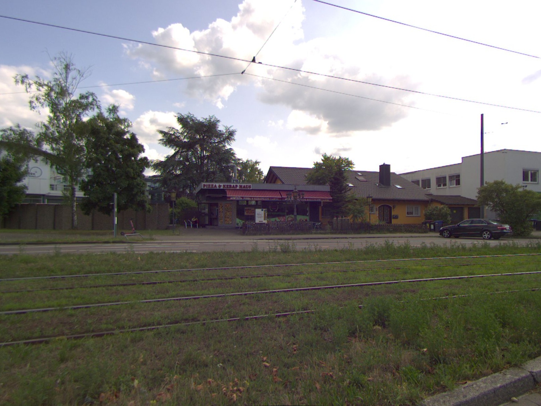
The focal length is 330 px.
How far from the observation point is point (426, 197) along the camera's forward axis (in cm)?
3807

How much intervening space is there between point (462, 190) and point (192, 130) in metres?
41.8

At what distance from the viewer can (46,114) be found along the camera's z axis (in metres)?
28.1

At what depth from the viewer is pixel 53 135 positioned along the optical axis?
2677cm

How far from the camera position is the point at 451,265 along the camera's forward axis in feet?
30.4

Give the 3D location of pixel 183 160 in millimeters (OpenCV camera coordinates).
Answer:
(-14276, -6683, 55612)

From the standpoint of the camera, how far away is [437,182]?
177 feet

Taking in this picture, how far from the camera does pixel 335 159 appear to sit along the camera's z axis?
33.0 m

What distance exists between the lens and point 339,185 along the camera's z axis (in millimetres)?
31385

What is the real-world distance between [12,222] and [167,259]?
1242 inches

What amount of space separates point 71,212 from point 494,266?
2991 centimetres

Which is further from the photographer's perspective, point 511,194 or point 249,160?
point 249,160

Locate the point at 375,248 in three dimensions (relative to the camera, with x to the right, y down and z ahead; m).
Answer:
(3.90, 1.63, 12.16)

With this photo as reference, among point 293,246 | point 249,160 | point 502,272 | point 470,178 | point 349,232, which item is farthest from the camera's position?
point 249,160

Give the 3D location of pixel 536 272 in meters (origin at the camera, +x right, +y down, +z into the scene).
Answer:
(6.70, 1.69, 8.06)

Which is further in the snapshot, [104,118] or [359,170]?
[359,170]

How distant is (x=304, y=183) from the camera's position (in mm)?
30836

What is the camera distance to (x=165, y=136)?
55664 millimetres

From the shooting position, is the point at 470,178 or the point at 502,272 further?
the point at 470,178

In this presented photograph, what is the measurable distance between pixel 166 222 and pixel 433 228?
80.4ft

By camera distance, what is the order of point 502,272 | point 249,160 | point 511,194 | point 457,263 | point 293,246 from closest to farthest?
point 502,272
point 457,263
point 293,246
point 511,194
point 249,160

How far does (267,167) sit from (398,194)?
654 inches

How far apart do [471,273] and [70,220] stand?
2966 cm
